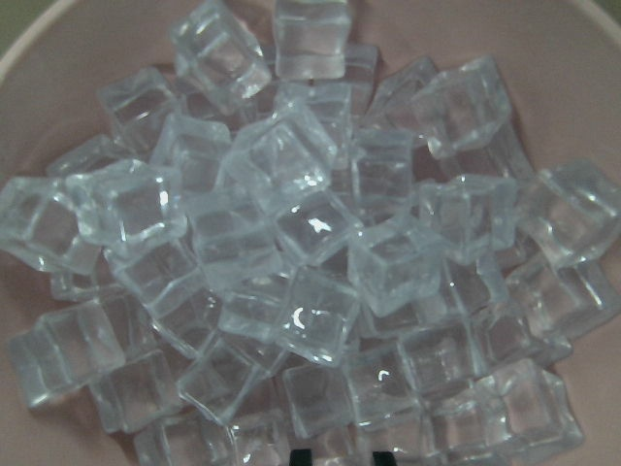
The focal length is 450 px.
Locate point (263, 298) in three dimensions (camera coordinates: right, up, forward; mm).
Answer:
(-15, -20, 144)

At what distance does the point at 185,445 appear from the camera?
0.156 metres

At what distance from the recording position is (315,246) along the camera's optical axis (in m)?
0.146

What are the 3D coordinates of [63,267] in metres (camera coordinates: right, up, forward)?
(-0.075, -0.010, 0.137)

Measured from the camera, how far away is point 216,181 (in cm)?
14.0

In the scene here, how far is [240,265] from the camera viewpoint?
13.9 centimetres

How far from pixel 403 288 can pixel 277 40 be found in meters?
0.091

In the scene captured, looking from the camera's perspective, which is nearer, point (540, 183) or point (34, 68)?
point (34, 68)

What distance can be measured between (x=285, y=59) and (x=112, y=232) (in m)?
0.078

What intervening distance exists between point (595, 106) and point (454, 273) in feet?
0.213

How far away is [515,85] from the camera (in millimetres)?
149

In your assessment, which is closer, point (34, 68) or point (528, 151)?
point (34, 68)

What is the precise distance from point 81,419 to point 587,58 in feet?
0.617

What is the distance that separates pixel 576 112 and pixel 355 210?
0.074m

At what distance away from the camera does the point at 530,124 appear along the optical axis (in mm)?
155

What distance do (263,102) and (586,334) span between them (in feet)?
0.444

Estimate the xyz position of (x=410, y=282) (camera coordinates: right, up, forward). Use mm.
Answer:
(33, -15, 148)

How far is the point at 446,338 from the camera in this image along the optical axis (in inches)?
6.07

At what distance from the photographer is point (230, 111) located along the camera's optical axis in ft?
0.492

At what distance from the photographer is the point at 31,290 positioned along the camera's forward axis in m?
0.142

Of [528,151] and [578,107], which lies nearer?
[578,107]
